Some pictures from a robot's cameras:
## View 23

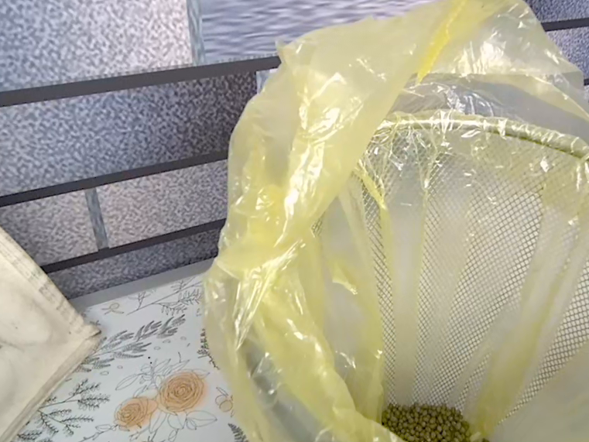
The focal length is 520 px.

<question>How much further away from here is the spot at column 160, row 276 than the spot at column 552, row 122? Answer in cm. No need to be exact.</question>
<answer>31</answer>
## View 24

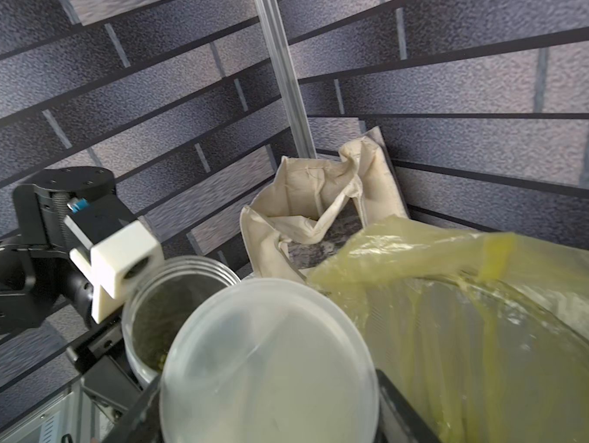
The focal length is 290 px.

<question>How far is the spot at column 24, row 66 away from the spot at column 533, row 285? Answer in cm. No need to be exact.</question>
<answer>73</answer>
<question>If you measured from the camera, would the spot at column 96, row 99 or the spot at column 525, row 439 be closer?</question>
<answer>spot at column 525, row 439</answer>
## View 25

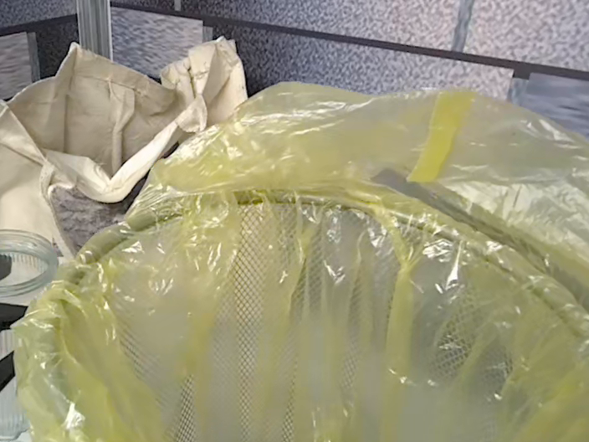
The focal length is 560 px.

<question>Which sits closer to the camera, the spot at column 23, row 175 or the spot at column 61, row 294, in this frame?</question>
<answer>spot at column 61, row 294</answer>
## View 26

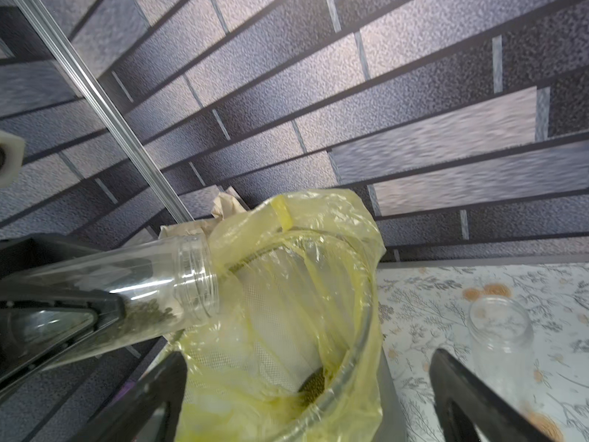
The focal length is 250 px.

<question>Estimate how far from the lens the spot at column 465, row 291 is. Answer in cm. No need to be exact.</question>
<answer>47</answer>
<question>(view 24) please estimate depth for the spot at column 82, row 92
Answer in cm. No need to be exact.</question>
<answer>52</answer>
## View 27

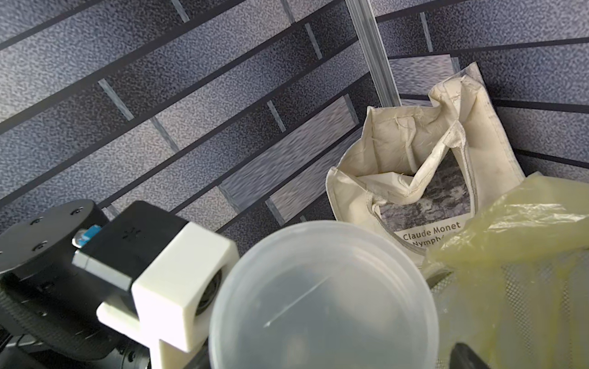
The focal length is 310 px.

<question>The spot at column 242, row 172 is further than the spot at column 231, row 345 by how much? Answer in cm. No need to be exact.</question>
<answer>60</answer>
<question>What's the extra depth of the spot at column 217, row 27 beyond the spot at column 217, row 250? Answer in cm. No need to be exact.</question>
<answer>48</answer>
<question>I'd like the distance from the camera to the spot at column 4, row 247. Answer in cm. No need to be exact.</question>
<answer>17</answer>
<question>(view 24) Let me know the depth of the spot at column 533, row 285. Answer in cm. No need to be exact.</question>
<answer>21</answer>
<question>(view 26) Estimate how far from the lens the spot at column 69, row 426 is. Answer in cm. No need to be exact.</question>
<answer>58</answer>
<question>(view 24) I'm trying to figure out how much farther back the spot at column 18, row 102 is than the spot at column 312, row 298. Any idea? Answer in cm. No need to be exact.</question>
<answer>37</answer>
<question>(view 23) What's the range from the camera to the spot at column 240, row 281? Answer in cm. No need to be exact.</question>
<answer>19</answer>
